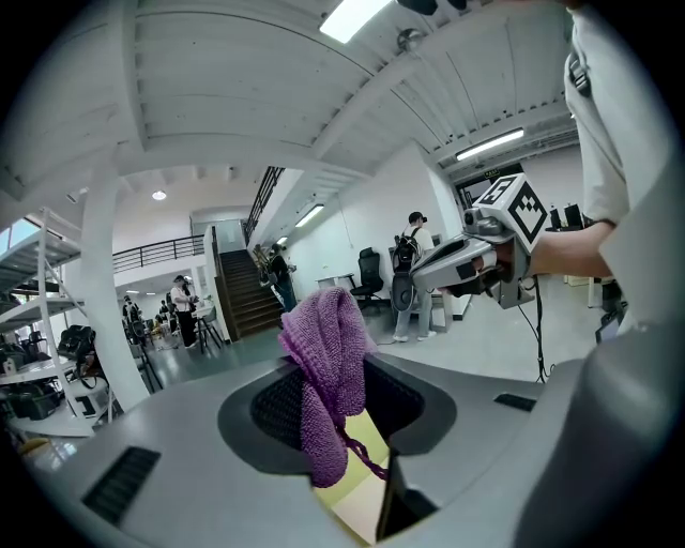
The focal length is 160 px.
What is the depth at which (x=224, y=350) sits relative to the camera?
2228mm

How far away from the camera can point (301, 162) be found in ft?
5.747

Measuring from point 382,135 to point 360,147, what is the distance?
367 mm

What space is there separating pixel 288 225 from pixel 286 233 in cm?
76.5

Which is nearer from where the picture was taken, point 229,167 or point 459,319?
point 459,319

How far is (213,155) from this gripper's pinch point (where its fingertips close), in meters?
2.065

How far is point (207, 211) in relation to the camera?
5.515 metres

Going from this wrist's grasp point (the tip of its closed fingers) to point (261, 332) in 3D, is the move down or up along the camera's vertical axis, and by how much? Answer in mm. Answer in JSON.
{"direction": "down", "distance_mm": 1088}

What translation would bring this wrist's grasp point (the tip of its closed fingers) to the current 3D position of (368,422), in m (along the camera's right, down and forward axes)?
(0.081, 0.390, 0.269)

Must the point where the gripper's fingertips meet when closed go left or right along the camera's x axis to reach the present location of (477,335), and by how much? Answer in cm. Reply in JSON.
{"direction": "right", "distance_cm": 167.3}

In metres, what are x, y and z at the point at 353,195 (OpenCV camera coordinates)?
(0.296, -1.621, 3.062)

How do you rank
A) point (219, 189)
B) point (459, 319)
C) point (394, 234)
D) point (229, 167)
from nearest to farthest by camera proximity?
point (459, 319)
point (394, 234)
point (229, 167)
point (219, 189)

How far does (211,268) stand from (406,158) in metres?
3.931

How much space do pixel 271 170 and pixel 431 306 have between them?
405.9cm

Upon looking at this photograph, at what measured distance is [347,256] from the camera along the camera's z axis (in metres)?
3.566

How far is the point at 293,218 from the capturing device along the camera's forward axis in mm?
4092

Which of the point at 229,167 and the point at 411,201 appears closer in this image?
the point at 411,201

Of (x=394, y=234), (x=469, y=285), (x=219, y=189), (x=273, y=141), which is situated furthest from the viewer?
(x=219, y=189)

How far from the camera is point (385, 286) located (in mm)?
2930

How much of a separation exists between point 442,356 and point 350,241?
2.676 m

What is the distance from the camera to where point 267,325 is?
3.161 meters

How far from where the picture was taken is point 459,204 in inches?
135.71

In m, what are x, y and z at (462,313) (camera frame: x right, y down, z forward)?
(1.860, 0.575, 2.037)

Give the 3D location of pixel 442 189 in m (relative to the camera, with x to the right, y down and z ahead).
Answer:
(1.773, -1.460, 2.292)

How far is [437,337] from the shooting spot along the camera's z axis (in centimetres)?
182.5

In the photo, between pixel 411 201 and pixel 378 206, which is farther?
pixel 378 206

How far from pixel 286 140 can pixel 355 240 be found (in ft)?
7.143
